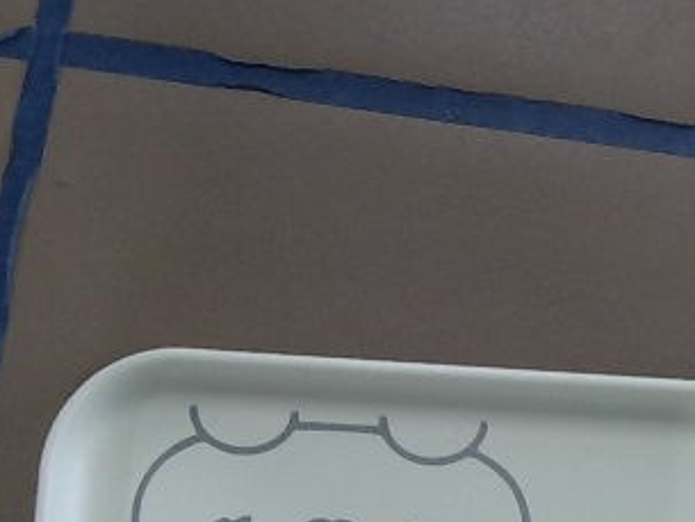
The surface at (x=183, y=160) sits 29.4 centimetres from the camera.
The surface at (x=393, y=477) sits 27.6 centimetres from the camera.
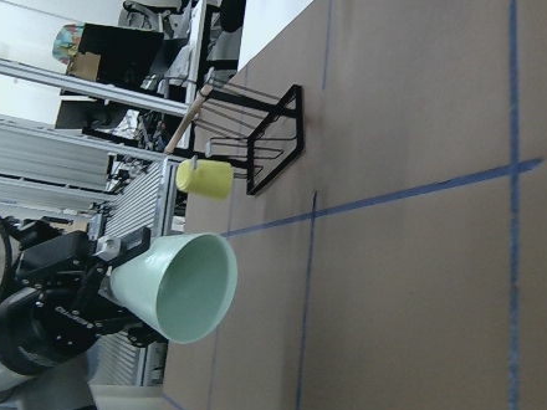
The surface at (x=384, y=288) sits 67.6 centimetres from the camera.
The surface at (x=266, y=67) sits 119.2 centimetres from the camera.
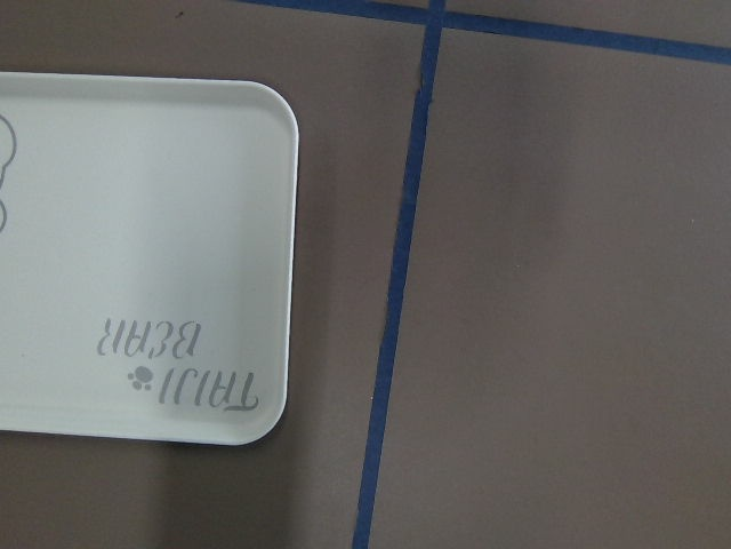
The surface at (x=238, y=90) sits 32.9 centimetres from the camera.
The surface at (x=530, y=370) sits 33.7 centimetres from the camera.
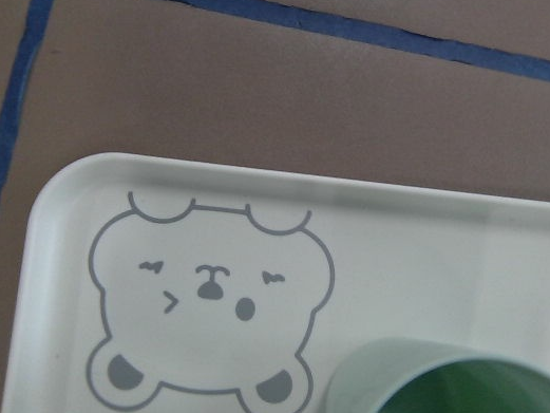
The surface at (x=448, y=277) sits 21.2 centimetres from the camera.
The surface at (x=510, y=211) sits 21.3 centimetres from the camera.
